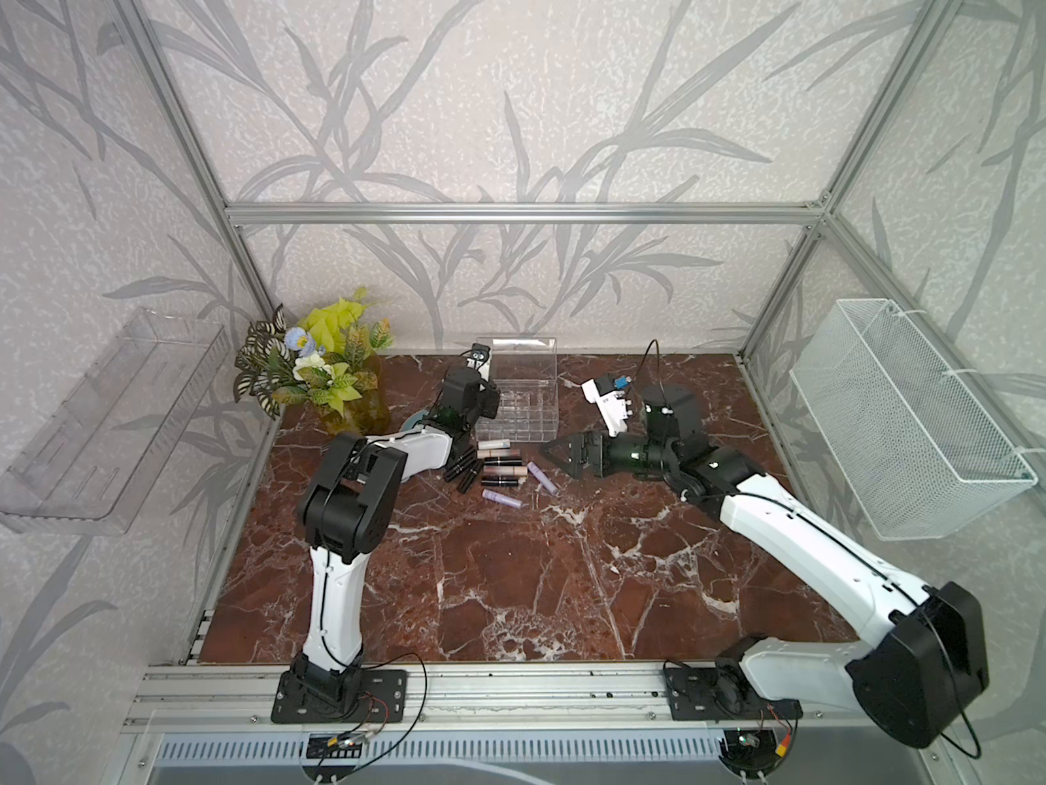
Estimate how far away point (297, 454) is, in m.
1.054
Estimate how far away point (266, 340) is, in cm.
90.9
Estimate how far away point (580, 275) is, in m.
1.112
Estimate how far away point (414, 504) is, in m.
0.965
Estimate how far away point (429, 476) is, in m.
1.009
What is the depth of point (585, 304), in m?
1.172
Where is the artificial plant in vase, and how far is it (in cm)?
(324, 363), 89.2 cm
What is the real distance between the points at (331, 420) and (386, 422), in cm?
12.2
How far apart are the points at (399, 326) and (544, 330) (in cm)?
36.8
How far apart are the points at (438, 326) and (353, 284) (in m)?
0.226
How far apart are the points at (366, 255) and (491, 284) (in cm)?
28.6
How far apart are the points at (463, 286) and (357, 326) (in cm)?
27.7
